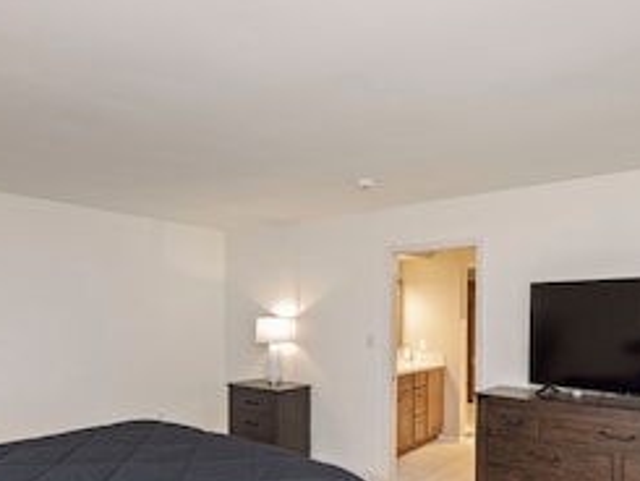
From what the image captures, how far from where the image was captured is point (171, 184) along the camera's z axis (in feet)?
12.2

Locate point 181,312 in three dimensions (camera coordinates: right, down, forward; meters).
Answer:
(-1.30, 0.71, 5.19)

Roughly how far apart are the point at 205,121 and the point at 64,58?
705 mm

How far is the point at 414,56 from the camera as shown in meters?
2.03

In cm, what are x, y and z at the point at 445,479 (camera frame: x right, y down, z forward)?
(100, 196, 438)

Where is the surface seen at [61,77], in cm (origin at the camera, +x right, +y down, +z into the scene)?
(-95, -56, 216)

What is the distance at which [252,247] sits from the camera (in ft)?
17.7

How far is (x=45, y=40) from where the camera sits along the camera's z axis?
1901 millimetres

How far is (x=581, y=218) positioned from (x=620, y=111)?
1.21m

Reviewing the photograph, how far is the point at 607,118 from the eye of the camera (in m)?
2.64

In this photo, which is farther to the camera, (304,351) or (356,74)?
(304,351)

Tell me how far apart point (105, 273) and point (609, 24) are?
391 cm

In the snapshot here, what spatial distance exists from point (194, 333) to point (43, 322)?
1464mm

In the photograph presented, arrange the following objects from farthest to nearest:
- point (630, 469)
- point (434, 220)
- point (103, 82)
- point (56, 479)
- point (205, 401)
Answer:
point (205, 401)
point (434, 220)
point (630, 469)
point (103, 82)
point (56, 479)

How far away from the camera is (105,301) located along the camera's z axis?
459cm

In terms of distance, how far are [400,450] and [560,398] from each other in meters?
2.29

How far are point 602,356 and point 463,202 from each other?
4.74 ft

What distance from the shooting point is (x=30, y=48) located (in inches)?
76.7

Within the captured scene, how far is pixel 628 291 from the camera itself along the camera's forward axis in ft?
10.3

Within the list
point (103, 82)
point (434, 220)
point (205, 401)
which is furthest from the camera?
point (205, 401)

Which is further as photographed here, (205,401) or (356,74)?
(205,401)

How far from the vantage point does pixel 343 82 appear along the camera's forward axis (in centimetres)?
223
